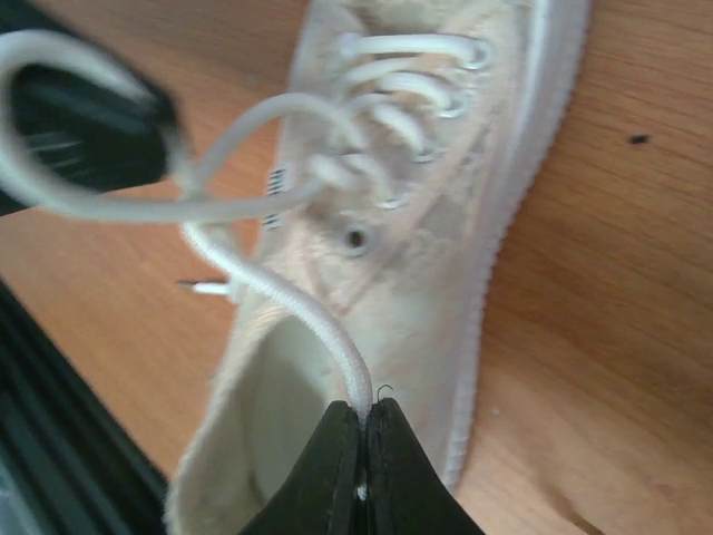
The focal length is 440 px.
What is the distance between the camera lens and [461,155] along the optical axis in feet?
0.383

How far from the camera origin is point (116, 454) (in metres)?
0.254

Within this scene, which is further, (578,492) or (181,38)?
(181,38)

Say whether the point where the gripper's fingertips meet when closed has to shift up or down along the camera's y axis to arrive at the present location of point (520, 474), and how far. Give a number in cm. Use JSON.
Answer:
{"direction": "down", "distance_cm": 3.9}

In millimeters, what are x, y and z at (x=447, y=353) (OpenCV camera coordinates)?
(25, 24, 122)

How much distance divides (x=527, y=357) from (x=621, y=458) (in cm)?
4.1

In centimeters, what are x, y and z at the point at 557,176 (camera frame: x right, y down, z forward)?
(7.2, -3.2, 15.6)

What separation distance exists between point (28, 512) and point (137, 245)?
192mm

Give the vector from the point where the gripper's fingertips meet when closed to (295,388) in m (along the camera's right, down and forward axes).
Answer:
(-0.020, 0.003, 0.037)

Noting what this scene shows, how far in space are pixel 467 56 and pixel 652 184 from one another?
0.251 feet

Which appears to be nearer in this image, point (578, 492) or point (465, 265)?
point (465, 265)

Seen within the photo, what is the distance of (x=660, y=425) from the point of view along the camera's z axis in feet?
0.442

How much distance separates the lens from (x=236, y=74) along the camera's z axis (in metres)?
0.235

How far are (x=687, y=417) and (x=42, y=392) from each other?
35.4 centimetres

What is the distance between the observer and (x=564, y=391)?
0.485 feet

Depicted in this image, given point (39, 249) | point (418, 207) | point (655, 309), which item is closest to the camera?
point (418, 207)

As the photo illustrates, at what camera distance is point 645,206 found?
14.2 centimetres

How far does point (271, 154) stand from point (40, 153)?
0.144m

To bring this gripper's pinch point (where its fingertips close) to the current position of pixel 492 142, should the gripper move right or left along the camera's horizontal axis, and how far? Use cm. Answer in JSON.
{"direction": "right", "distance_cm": 3.6}

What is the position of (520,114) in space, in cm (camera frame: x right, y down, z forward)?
(4.6, -4.3, 12.2)

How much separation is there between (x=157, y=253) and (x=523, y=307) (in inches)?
7.82

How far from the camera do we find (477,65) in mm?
121

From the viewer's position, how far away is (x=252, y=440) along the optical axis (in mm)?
133

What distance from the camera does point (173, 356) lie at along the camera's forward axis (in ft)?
0.772

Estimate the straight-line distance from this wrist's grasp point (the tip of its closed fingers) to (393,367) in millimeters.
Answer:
20

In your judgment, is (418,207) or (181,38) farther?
(181,38)

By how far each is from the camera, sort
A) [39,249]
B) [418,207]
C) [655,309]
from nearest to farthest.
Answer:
1. [418,207]
2. [655,309]
3. [39,249]
